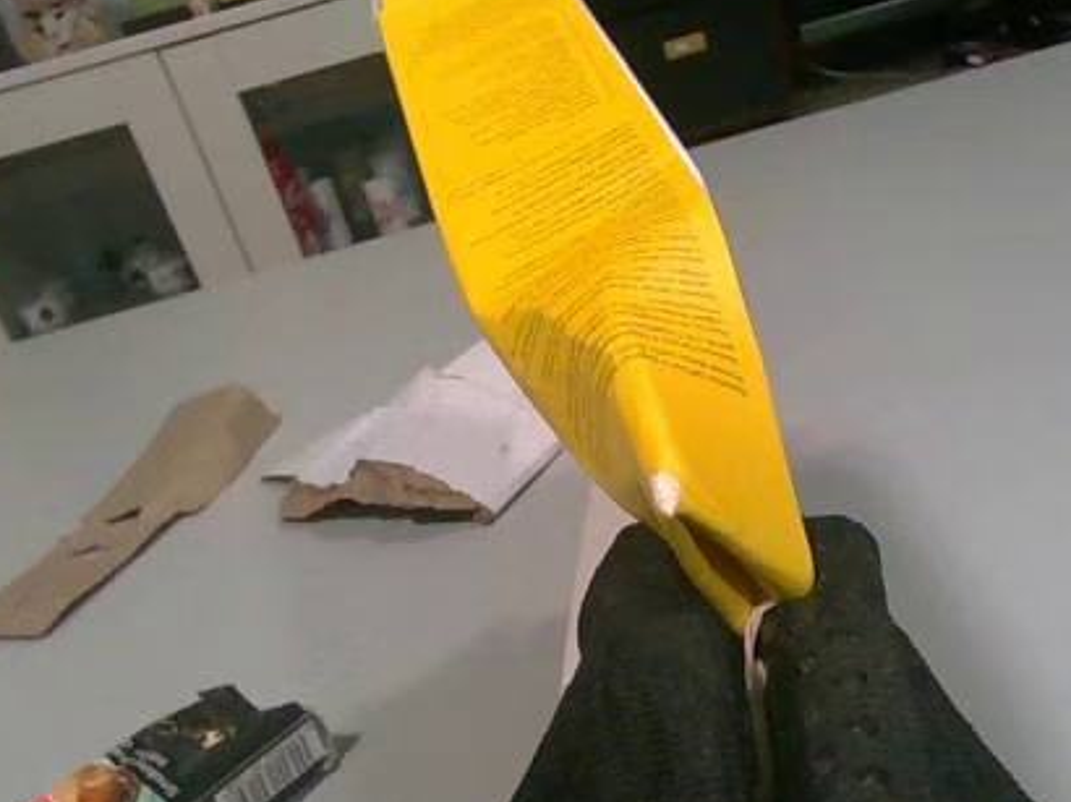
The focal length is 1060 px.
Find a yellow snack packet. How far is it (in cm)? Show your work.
Pixel: (589, 267)
Edges: (473, 321), (716, 219)
Size in the image = √((716 − 473)² + (321 − 219)²) = 264 px
Physical size ≈ 2.9 cm
Distance = focal length × physical size ÷ size in the image = 1060 × 2.9 ÷ 264 = 11.6 cm
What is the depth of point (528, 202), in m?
0.124
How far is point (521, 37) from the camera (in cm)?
15.2
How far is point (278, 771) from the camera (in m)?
0.250
